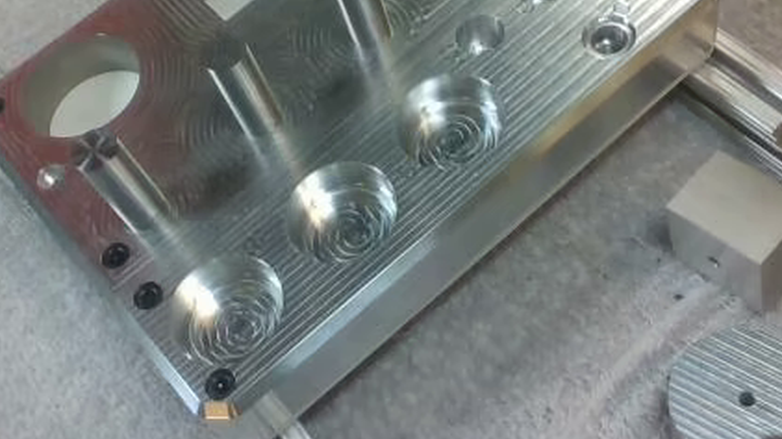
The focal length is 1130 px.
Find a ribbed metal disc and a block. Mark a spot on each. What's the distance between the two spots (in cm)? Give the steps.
Ribbed metal disc: pixel (744, 388), depth: about 36.9 cm
Block: pixel (744, 230), depth: about 38.4 cm
Difference across the image: about 5.1 cm
Depth difference = 38.4 - 36.9 = 1.5 cm
Straight-line distance = sqrt(difference across the image^2 + depth difference^2) = sqrt(5.1^2 + 1.5^2) = 5.3 cm
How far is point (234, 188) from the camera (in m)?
0.411
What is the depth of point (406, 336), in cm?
43.1
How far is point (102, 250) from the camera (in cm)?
40.9
